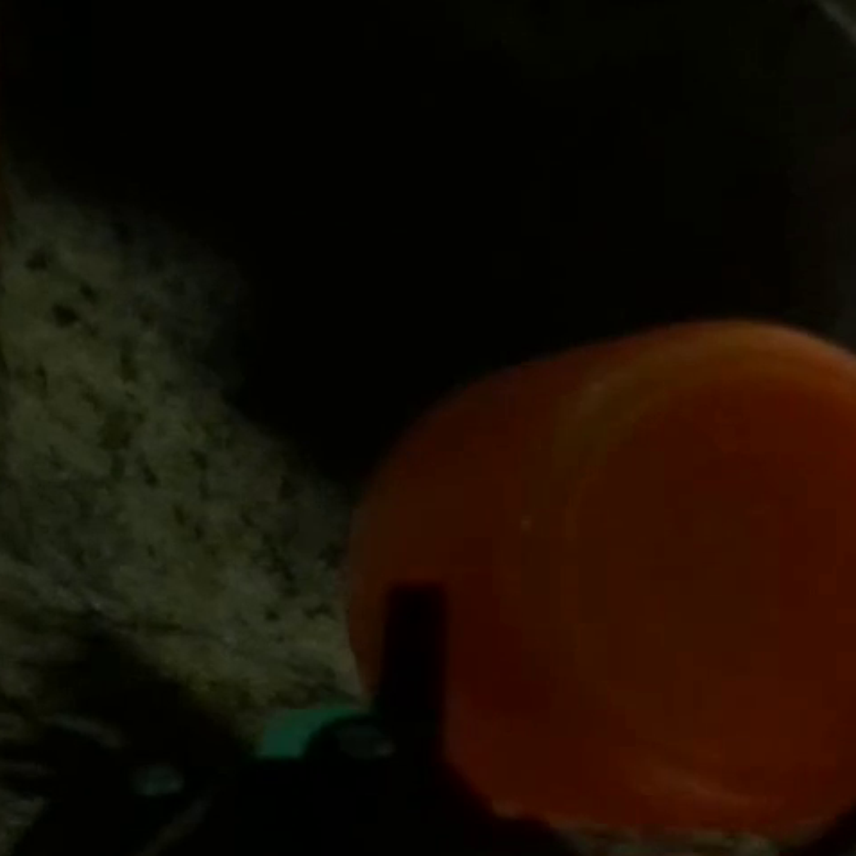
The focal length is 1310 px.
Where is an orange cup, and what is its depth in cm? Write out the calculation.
Position in the image: (670, 502)
Opposite edges: (650, 829), (675, 328)
Span in pixels = √((675 − 650)² + (829 − 328)²) = 502 px
Actual span ≈ 5.5 cm
Depth = focal length × actual span / span in pixels = 1310 × 5.5 / 502 = 14.4 cm
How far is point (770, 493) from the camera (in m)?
0.14
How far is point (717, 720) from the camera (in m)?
0.14
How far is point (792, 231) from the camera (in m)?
0.21
